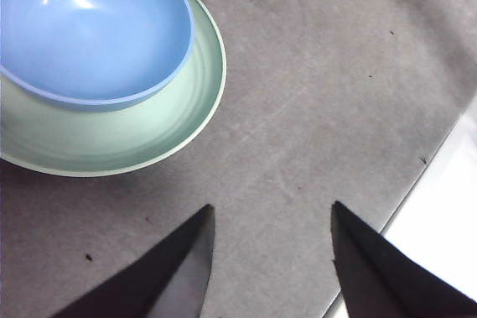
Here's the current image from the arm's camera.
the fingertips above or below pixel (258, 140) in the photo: below
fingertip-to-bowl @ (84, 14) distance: 24.8 cm
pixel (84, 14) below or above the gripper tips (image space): above
